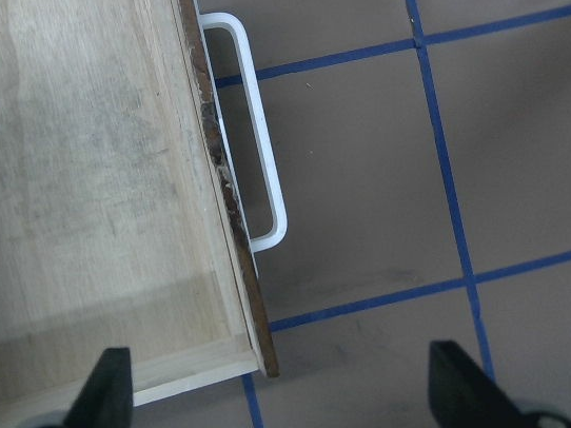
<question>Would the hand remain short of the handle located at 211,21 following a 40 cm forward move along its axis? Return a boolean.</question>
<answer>false</answer>
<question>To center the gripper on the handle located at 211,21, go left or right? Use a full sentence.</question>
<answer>The lateral correction needed for the handle located at 211,21 is to the left.</answer>
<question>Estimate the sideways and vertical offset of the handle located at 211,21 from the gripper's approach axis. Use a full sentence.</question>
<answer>The in-plane displacement from the gripper axis to the handle located at 211,21 amounts to 3.3 cm left and 14.5 cm up.</answer>
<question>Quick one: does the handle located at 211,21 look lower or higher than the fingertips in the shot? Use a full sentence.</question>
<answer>In the shot, the handle located at 211,21 appears higher than the fingertips.</answer>
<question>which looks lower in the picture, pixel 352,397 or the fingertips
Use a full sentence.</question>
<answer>Pixel 352,397 is lower in the picture.</answer>
